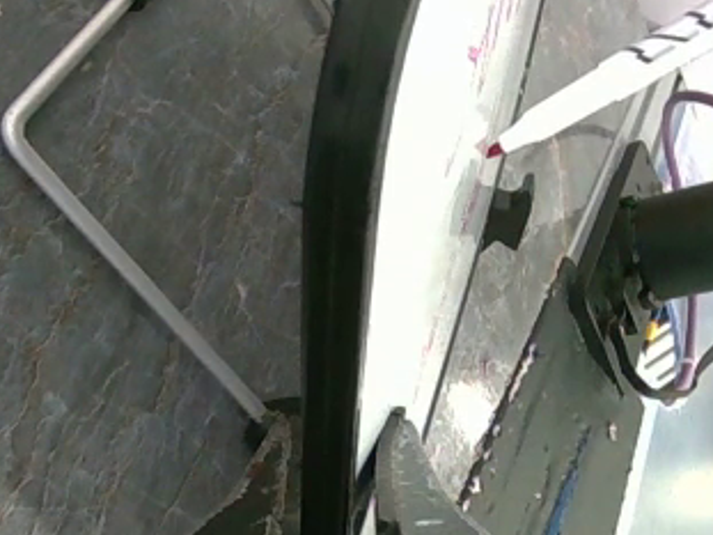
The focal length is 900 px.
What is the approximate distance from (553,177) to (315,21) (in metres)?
0.209

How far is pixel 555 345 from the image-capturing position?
1.438 feet

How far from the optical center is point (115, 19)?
0.788ft

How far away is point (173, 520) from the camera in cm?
22.1

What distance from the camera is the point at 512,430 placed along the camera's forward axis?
385 millimetres

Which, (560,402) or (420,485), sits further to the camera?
(560,402)

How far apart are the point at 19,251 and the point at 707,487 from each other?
1.742 ft

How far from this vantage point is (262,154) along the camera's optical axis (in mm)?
282

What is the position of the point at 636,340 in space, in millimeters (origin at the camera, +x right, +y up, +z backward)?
(157, -42, -504)

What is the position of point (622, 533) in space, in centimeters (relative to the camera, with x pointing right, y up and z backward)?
(13.7, -13.7, -45.4)

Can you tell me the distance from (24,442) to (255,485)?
95mm

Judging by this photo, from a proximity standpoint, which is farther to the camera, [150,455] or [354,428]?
[150,455]

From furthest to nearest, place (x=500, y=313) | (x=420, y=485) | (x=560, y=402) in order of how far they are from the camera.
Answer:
(x=560, y=402), (x=500, y=313), (x=420, y=485)

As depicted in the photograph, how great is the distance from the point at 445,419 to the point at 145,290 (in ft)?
0.501

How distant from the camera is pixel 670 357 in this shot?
0.558 metres

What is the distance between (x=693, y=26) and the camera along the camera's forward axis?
0.206 meters

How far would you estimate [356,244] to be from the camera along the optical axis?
7.6 centimetres

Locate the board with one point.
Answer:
(425, 152)
